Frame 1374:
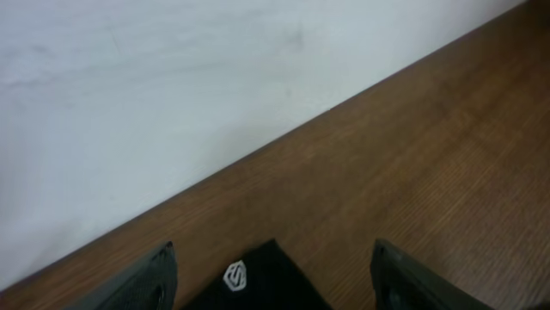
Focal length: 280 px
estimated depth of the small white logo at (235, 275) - 189 mm
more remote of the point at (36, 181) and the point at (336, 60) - the point at (336, 60)
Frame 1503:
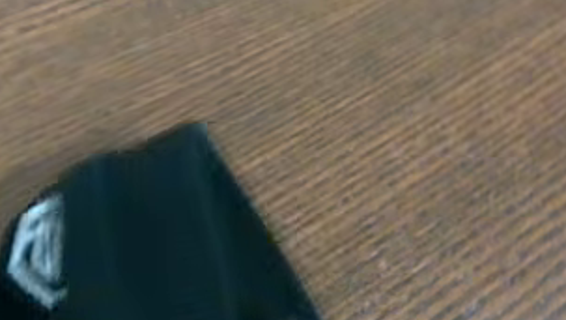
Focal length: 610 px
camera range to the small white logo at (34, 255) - 102 mm
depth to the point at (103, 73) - 133 mm
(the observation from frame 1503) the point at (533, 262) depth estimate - 125 mm
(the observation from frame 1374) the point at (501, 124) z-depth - 304 mm
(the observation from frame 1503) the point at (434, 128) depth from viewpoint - 137 mm
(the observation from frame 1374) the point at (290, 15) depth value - 187 mm
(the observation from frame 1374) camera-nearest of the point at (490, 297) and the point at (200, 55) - the point at (200, 55)
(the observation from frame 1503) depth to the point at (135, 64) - 135 mm
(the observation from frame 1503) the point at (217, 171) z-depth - 120 mm
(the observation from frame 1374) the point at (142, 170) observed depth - 190 mm
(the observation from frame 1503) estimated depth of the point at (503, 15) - 156 mm
